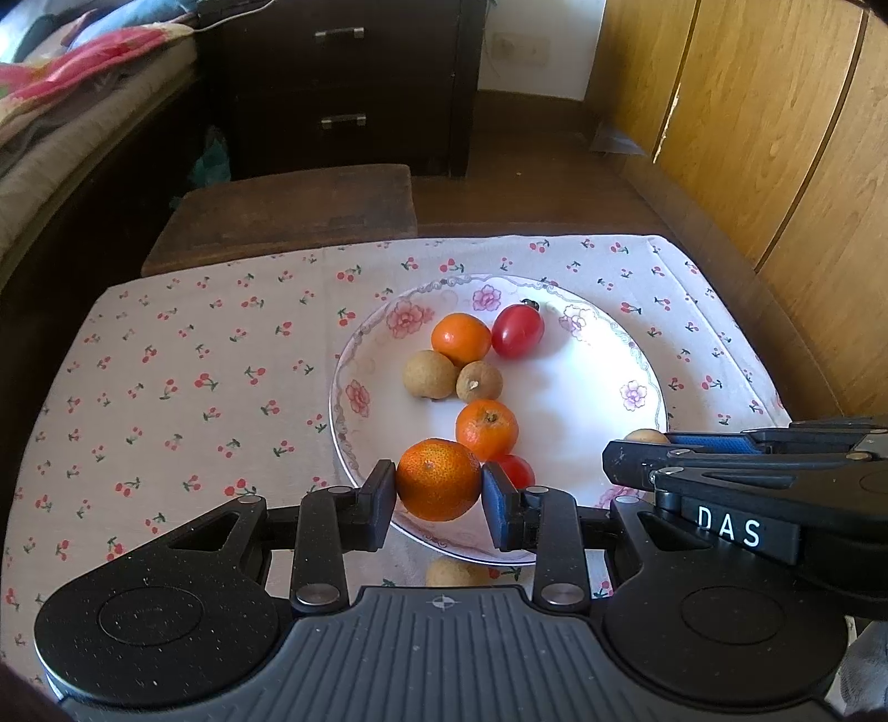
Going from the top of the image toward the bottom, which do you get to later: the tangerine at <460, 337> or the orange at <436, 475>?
the orange
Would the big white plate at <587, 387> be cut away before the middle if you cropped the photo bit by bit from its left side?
no
